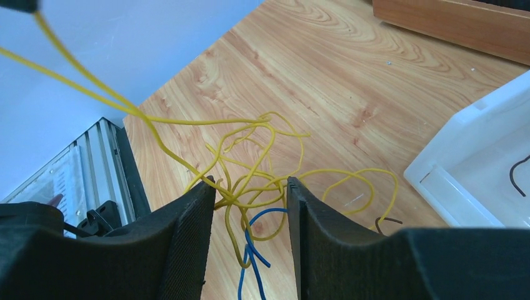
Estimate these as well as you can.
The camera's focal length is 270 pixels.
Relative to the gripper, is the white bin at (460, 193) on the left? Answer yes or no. no
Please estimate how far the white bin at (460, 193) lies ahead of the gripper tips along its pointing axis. 0.018 m
